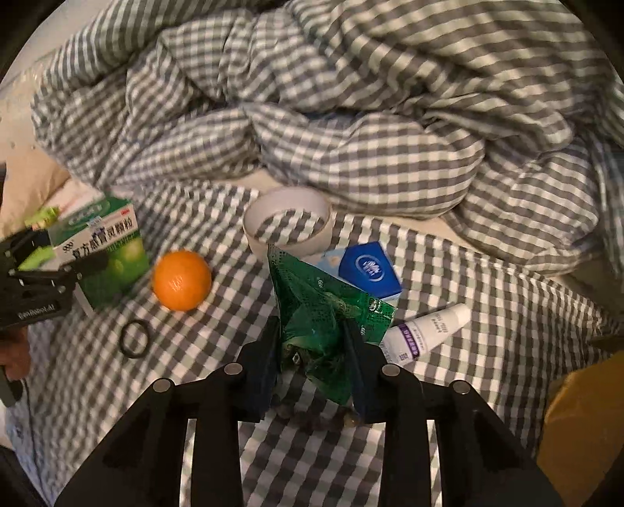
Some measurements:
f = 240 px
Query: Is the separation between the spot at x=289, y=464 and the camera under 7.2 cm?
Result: no
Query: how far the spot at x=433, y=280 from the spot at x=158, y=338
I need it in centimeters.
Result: roughly 24.8 cm
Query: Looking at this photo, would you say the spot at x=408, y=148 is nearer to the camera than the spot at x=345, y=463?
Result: no
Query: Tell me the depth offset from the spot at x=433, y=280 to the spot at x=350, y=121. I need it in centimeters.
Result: roughly 3.1 cm
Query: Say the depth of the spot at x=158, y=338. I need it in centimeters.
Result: roughly 17.0 cm
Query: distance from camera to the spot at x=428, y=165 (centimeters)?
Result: roughly 19.3 cm
